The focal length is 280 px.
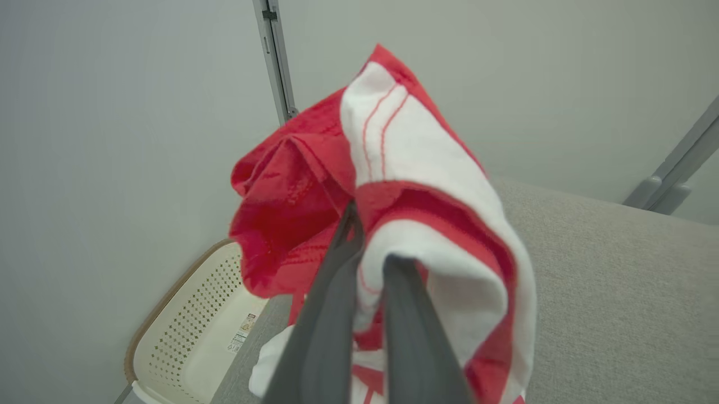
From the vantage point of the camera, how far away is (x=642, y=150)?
1.876ft

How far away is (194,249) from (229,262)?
78mm

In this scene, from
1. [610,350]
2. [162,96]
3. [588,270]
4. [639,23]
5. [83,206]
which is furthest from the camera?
[639,23]

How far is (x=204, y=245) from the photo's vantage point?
55.7cm

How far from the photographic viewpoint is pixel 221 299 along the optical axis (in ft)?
1.861

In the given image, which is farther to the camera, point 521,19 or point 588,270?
point 521,19

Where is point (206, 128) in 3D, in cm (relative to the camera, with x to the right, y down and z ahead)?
(-28.1, -12.0, 50.1)

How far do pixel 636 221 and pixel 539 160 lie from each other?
342 mm

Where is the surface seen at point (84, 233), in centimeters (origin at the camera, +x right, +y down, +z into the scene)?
(-36.3, 5.2, 34.5)

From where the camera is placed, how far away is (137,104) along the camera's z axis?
373 millimetres

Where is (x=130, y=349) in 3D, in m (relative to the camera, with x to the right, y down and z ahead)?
(-0.371, 0.254, 0.424)

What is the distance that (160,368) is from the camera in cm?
45.3

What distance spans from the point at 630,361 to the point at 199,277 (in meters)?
0.638

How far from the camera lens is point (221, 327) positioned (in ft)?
1.810

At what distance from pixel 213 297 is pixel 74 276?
249mm

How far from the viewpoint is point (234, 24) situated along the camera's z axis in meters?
0.500

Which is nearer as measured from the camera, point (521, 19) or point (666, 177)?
point (521, 19)

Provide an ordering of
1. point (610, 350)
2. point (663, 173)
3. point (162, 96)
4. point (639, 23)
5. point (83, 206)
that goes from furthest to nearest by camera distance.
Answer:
point (663, 173), point (639, 23), point (162, 96), point (83, 206), point (610, 350)

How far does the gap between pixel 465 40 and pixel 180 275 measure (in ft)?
2.448

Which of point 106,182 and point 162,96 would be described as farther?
point 162,96

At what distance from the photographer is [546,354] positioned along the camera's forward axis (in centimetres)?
23.1

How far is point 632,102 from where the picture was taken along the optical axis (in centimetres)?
52.9

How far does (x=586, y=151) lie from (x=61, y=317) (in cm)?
99.5
